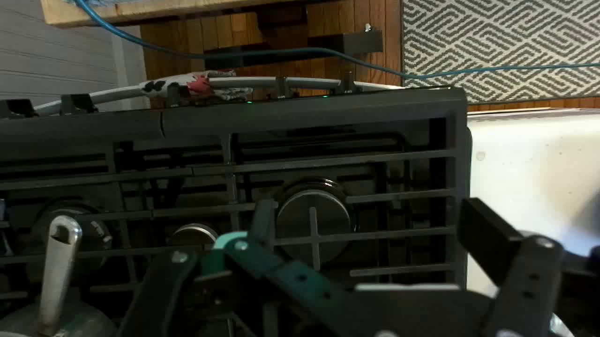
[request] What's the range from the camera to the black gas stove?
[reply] Approx. 0.49 m
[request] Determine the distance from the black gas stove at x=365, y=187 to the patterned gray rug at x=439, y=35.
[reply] Approx. 1.32 m
